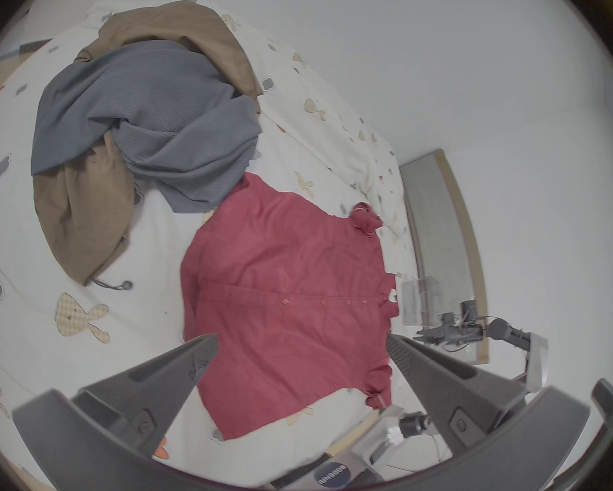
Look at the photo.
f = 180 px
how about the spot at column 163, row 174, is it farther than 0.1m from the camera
yep
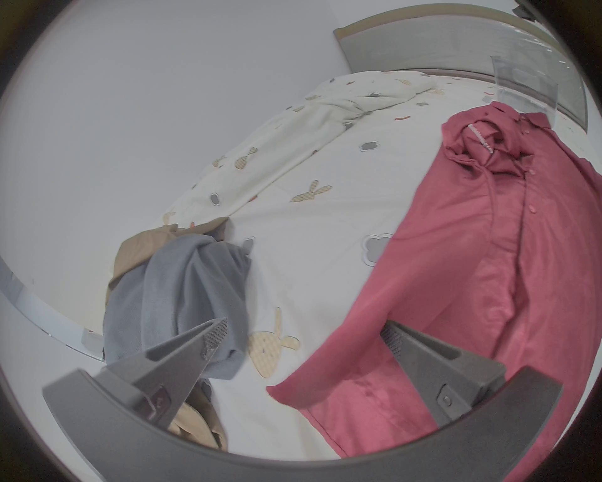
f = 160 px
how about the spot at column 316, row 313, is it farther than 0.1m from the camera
yep
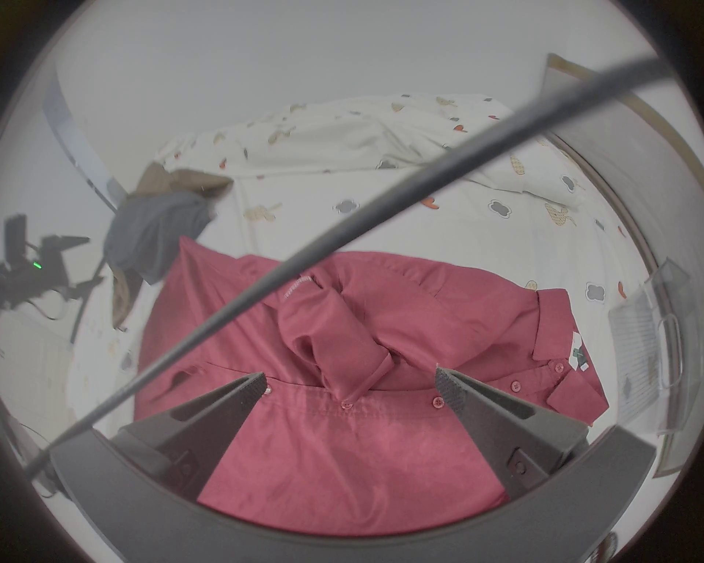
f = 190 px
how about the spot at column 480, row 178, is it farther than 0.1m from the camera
yep
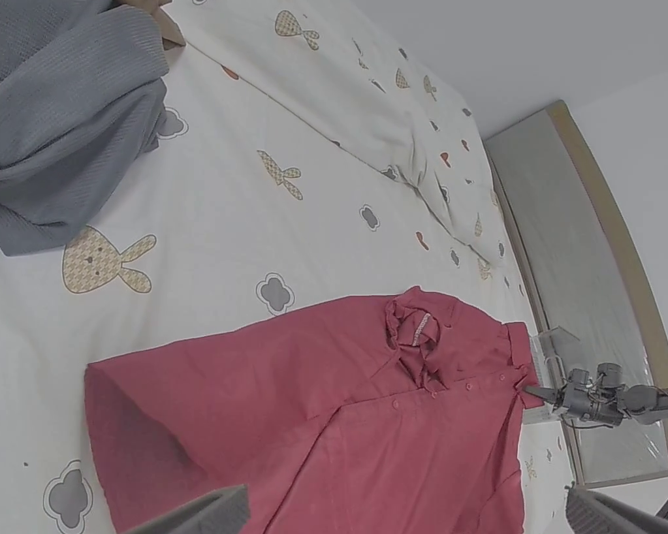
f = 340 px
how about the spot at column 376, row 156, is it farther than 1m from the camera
nope
